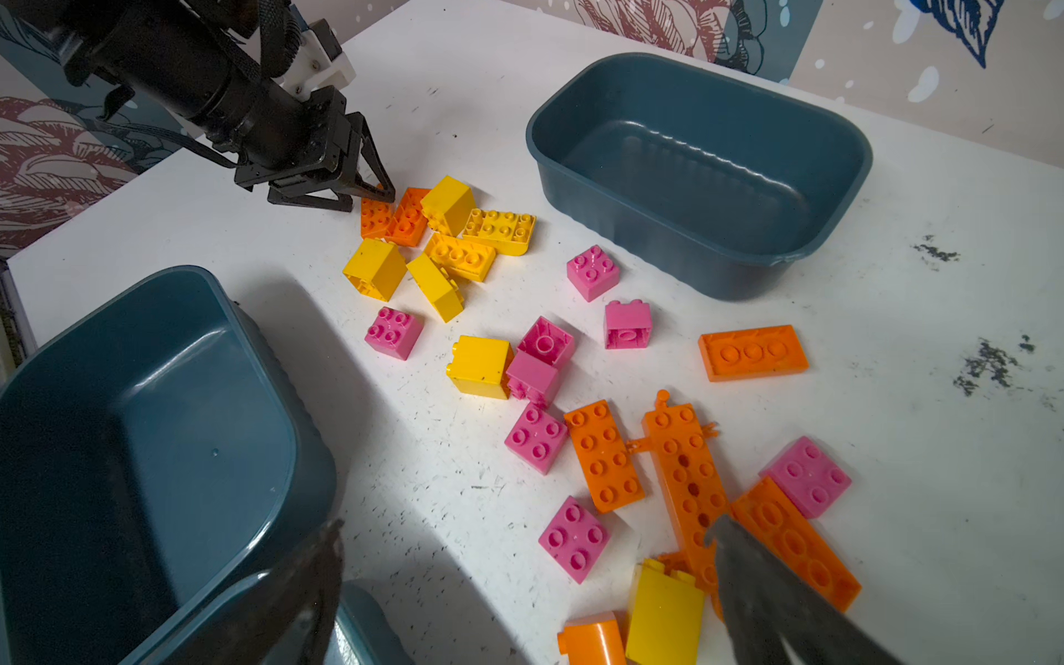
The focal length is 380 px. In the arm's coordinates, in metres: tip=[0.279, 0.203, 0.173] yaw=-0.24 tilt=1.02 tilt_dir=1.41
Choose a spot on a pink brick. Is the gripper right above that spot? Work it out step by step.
Pink brick: at (572, 538)
Going straight down, the gripper lands at: (559, 555)
Gap right in the picture ≈ 0.008 m
Gap up in the picture ≈ 0.008 m
Picture right, in the arm's axes = (cos(yaw), sin(yaw)) = (cos(-0.24), sin(-0.24)) = (0.971, -0.238)
Picture up, in the arm's axes = (-sin(yaw), cos(yaw)) = (0.238, 0.971)
Move = gap right × picture right + gap up × picture up = 0.008 × (0.971, -0.238) + 0.008 × (0.238, 0.971) = (0.010, 0.006) m
Goal = tip + move = (0.279, 0.203) + (0.010, 0.006) = (0.289, 0.209) m
Length of the move = √(0.010² + 0.006²) = 0.012 m
Lined up (within 0.02 m)? 0.012 < 0.02, so yes
